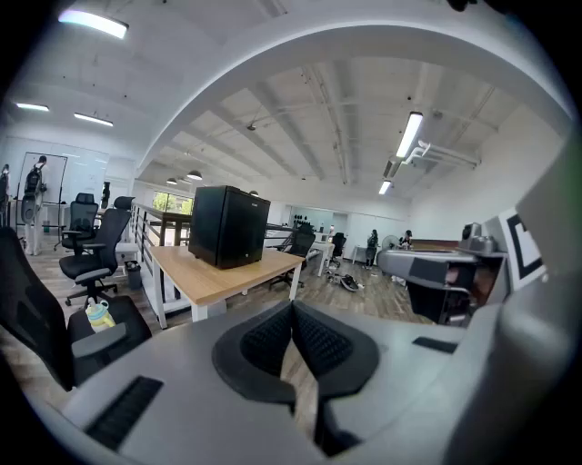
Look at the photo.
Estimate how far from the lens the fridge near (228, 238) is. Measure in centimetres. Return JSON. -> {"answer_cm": 78.0}
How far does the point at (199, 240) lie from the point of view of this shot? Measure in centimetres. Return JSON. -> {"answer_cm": 83.0}
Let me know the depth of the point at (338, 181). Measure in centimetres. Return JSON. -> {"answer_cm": 616.8}
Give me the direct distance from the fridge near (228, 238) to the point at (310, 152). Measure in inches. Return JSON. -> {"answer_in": 190.4}
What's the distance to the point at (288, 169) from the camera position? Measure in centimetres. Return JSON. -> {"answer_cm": 636.0}
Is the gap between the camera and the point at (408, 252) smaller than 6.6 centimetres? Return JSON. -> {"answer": false}
